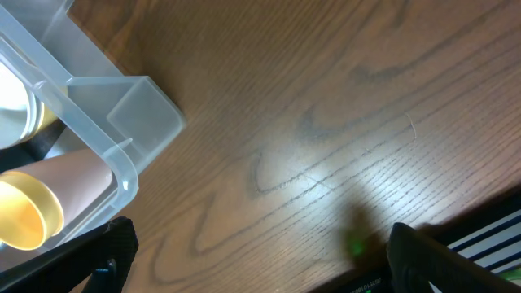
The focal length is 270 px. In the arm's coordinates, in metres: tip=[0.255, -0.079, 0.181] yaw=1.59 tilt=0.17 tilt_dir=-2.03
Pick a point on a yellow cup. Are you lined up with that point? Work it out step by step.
Yellow cup: pixel (31, 212)
Spot straight below the gripper: (286, 115)
Gap right in the picture ~ -0.211 m
Gap up in the picture ~ -0.067 m
Picture right, in the arm's axes = (cos(yaw), sin(yaw)) = (cos(1.59), sin(1.59)) = (-0.019, 1.000)
Picture up, in the arm's axes = (-sin(yaw), cos(yaw)) = (-1.000, -0.019)
Move = gap right * picture right + gap up * picture up = -0.211 * (-0.019, 1.000) + (-0.067) * (-1.000, -0.019) = (0.071, -0.210) m
Target = tip + move = (0.255, -0.079) + (0.071, -0.210) = (0.326, -0.289) m
Distance to move = sqrt(0.071**2 + (-0.210)**2) = 0.222 m
Lined up (within 0.02 m)? 0.222 >= 0.02, so no
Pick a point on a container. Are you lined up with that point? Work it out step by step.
Container: pixel (115, 109)
Spot straight below the gripper: (286, 115)
Gap right in the picture ~ -0.195 m
Gap up in the picture ~ 0.001 m
Picture right, in the arm's axes = (cos(yaw), sin(yaw)) = (cos(1.59), sin(1.59)) = (-0.019, 1.000)
Picture up, in the arm's axes = (-sin(yaw), cos(yaw)) = (-1.000, -0.019)
Move = gap right * picture right + gap up * picture up = -0.195 * (-0.019, 1.000) + 0.001 * (-1.000, -0.019) = (0.003, -0.195) m
Target = tip + move = (0.255, -0.079) + (0.003, -0.195) = (0.258, -0.274) m
Distance to move = sqrt(0.003**2 + (-0.195)**2) = 0.195 m
Lined up (within 0.02 m)? 0.195 >= 0.02, so no
